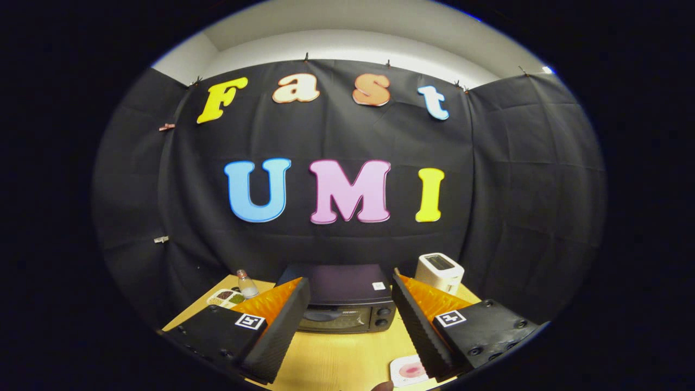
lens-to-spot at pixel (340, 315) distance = 34.3 centimeters
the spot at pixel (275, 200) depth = 67.4 centimeters
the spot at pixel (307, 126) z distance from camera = 69.0 centimeters
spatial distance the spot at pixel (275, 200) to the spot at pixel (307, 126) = 38.4 centimeters
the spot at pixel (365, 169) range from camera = 72.8 centimeters
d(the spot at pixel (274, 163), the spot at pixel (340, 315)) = 66.3 centimeters
